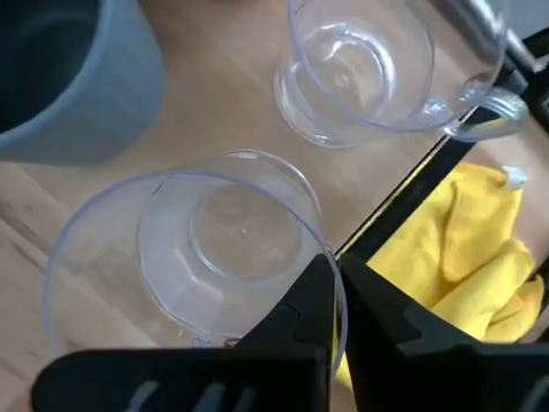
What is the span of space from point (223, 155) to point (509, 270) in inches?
11.43

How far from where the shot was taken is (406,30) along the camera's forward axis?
218mm

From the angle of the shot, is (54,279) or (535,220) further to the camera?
(535,220)

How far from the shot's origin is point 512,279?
1.094 feet

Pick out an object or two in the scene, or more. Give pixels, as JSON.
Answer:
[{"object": "clear glass", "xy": [199, 247]}]

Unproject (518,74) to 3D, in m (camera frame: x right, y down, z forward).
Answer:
(0.242, -0.130, 0.347)

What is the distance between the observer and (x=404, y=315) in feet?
0.218

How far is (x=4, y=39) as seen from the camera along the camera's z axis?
8.05 inches

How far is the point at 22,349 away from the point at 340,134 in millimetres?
328

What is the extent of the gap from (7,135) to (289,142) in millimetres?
142

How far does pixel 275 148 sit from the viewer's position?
0.705ft

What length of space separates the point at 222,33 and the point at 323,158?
3.55 inches

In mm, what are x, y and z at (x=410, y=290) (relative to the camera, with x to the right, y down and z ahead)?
(134, 83, 356)

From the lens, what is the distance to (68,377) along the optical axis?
0.036 m

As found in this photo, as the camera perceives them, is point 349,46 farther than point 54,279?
No

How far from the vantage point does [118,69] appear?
117 mm

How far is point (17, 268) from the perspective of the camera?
0.334 meters

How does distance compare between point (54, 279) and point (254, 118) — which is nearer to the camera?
point (254, 118)
